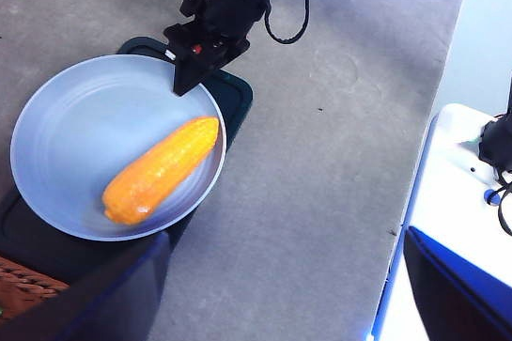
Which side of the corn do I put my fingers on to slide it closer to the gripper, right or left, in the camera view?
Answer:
left
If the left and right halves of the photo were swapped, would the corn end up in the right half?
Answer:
yes
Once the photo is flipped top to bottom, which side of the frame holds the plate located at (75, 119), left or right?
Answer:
left
